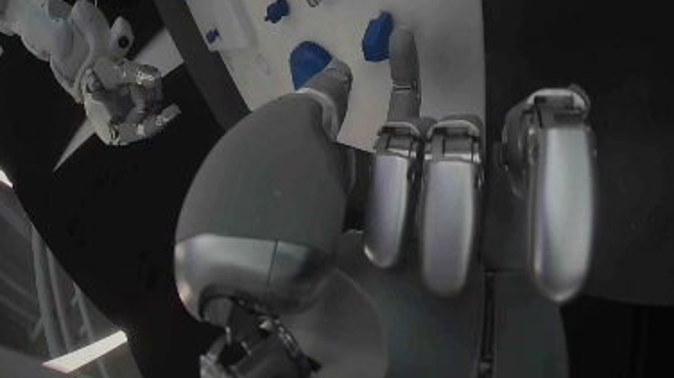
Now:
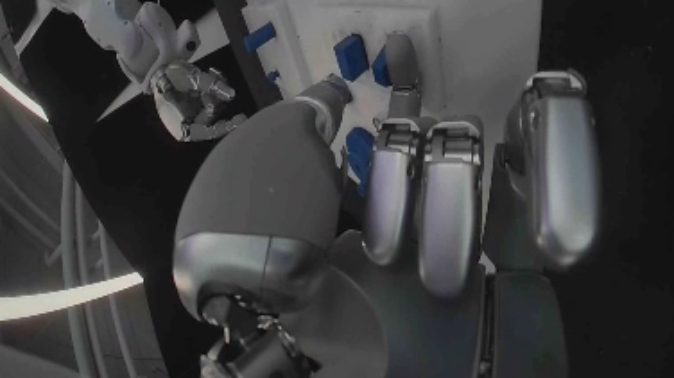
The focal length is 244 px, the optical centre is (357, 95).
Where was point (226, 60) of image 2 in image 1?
[180, 80]
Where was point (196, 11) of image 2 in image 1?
[145, 34]
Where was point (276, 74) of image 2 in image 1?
[216, 33]
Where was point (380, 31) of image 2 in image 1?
out of view
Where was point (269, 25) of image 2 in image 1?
out of view
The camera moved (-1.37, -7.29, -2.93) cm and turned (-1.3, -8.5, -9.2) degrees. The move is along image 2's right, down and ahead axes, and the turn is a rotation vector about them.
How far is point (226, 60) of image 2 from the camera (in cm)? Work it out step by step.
In image 1: (180, 80)
Lens distortion: too large to triangulate
Estimated depth ≈ 139.5 cm
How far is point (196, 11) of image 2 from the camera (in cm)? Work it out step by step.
In image 1: (145, 34)
Lens distortion: too large to triangulate
Estimated depth ≈ 135.9 cm
